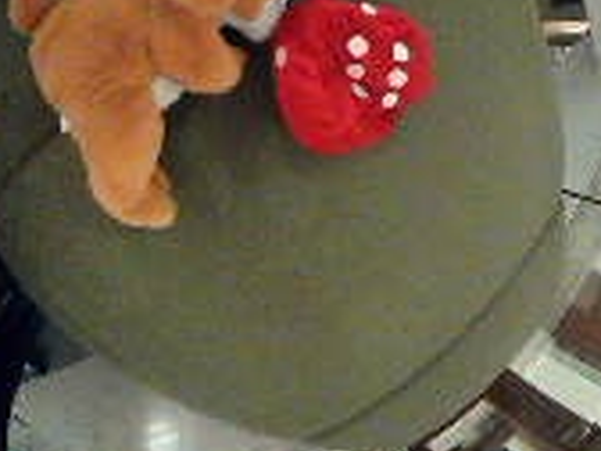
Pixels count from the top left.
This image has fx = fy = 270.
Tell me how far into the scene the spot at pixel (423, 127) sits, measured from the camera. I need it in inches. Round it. Around 9 in.
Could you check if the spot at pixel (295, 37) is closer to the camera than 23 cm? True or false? True.
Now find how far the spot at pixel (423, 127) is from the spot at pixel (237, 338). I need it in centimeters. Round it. Around 28 cm.
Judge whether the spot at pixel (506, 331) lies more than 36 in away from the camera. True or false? False.
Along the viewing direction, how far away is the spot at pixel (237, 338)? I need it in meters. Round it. Around 0.27 m.
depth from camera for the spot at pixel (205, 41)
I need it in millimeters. Around 98 mm.
